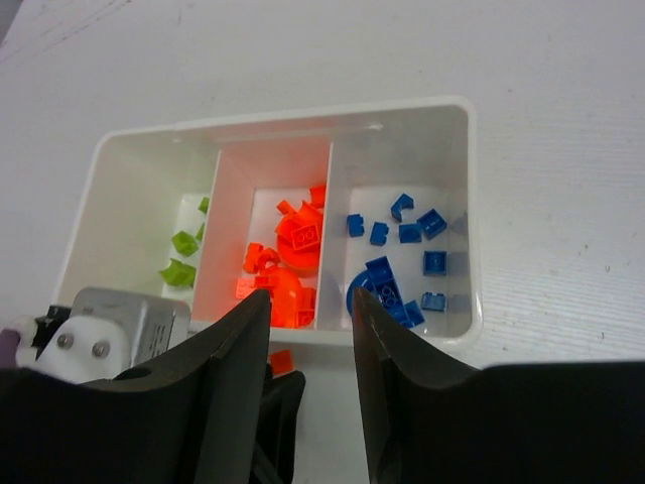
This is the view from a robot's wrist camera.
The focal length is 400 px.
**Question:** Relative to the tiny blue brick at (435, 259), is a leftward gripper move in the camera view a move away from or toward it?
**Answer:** away from

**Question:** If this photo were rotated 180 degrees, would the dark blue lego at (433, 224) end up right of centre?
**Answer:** no

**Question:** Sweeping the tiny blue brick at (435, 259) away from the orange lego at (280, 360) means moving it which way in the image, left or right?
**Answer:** right

